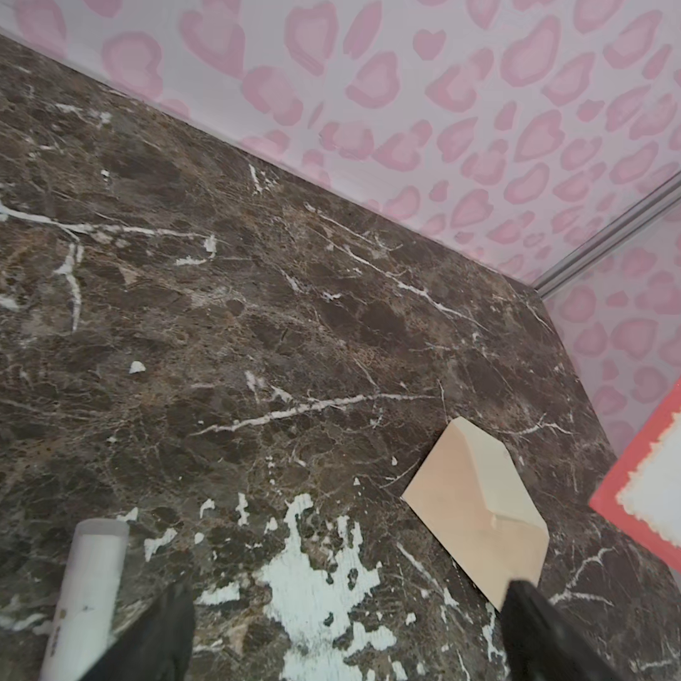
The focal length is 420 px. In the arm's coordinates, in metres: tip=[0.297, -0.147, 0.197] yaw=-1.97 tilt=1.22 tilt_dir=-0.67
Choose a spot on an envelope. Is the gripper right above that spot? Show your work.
Envelope: at (481, 509)
Going straight down, the gripper lands at: (128, 671)
Gap right in the picture ≈ 0.282 m
Gap up in the picture ≈ 0.127 m
Picture right, in the arm's axes = (cos(yaw), sin(yaw)) = (cos(-1.97), sin(-1.97)) = (-0.389, -0.921)
Picture up, in the arm's axes = (-sin(yaw), cos(yaw)) = (0.921, -0.389)
Move = gap right * picture right + gap up * picture up = 0.282 * (-0.389, -0.921) + 0.127 * (0.921, -0.389) = (0.007, -0.309) m
New position = tip + move = (0.297, -0.147) + (0.007, -0.309) = (0.304, -0.456) m
Distance to move = sqrt(0.007^2 + (-0.309)^2) = 0.309 m
Lined up (within 0.02 m)? 0.309 >= 0.02, so no
